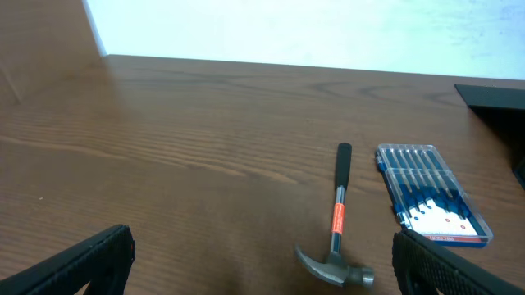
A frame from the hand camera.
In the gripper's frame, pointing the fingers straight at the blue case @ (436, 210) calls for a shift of 17 cm to the right and 10 cm down.
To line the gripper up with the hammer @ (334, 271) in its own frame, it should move 6 cm to the right and 11 cm down.
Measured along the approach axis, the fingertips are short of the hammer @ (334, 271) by 8 cm.
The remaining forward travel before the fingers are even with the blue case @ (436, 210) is 14 cm.
